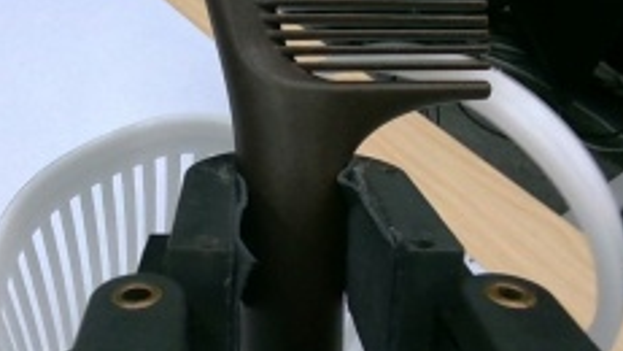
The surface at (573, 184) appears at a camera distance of 96 mm.
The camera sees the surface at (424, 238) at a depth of 74 mm.
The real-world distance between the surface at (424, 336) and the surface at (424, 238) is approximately 12 mm.
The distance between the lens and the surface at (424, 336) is 75 mm.
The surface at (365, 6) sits 84 mm from the camera.
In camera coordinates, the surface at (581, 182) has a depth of 95 mm.
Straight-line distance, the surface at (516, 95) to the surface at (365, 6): 27 mm.
